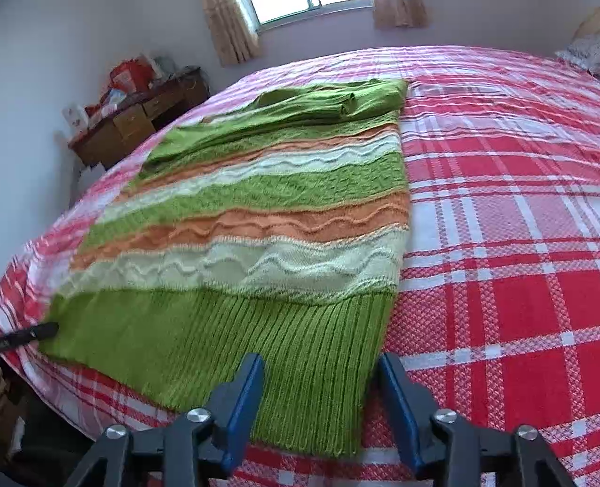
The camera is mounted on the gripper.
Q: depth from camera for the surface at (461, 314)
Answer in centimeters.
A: 11.2cm.
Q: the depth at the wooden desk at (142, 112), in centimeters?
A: 164.4cm.
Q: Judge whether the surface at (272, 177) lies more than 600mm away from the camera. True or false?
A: False.
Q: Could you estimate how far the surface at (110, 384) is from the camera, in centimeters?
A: 16.3cm.
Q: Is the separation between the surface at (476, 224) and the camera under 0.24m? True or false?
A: True.
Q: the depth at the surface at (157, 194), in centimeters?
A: 31.6cm.
